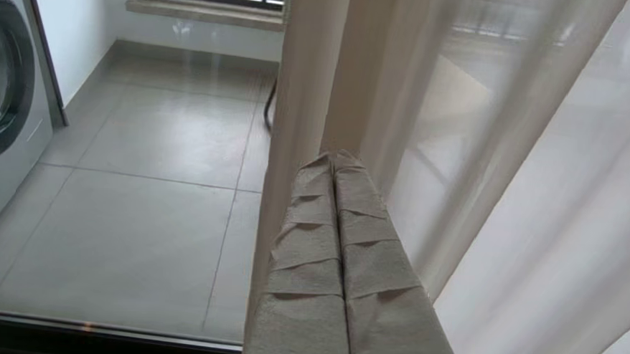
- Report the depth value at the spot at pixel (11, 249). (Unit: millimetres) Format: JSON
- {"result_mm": 1332}
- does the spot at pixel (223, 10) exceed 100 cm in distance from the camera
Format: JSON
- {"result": true}
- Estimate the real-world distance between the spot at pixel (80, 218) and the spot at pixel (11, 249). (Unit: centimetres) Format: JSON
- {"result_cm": 20.8}
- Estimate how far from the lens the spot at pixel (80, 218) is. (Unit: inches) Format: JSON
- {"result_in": 56.8}
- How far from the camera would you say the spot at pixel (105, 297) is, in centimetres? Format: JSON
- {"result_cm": 126.8}
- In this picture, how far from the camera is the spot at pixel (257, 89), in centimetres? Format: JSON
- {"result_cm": 207.7}
